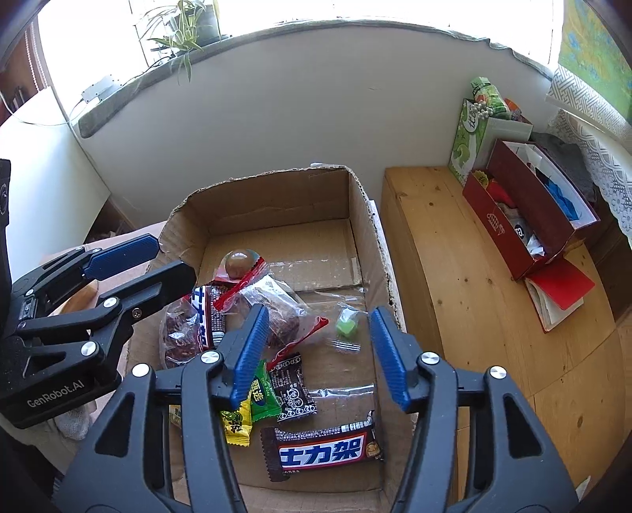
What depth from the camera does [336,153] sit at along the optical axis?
637 mm

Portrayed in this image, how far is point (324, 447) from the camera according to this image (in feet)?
0.356

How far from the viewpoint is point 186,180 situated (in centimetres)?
65.3

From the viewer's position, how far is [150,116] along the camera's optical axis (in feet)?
1.522

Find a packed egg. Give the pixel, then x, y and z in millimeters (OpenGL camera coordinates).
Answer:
(239, 263), at (-68, -12, -203)

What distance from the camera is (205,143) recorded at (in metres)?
0.567

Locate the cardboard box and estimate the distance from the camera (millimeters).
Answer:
(276, 190), 217 millimeters

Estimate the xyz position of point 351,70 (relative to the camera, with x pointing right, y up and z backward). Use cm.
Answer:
(7.9, 41.1, -44.7)

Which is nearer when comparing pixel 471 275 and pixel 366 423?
pixel 366 423

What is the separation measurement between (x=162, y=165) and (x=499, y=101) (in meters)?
0.938

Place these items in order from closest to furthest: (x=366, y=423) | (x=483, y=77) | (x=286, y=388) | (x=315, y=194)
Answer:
(x=366, y=423) < (x=286, y=388) < (x=315, y=194) < (x=483, y=77)

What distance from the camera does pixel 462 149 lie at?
564 millimetres

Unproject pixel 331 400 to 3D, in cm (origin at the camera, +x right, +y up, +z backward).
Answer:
(1.0, -10.5, -14.5)

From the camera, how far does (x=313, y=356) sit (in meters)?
0.168

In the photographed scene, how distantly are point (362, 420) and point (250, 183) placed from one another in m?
0.210

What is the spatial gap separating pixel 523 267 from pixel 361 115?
533 mm

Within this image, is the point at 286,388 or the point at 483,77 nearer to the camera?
the point at 286,388

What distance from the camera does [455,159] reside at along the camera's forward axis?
2.015ft

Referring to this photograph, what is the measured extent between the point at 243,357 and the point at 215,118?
61.4 cm
